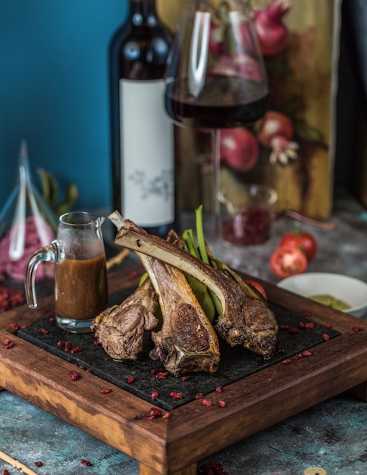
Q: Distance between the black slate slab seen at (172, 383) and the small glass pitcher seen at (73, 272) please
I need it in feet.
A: 0.5
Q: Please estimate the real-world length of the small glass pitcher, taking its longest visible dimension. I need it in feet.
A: 0.3
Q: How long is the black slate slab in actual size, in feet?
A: 0.9
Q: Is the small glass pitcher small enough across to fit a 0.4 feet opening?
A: yes
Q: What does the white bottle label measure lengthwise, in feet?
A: 0.5
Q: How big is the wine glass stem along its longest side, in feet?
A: 0.4
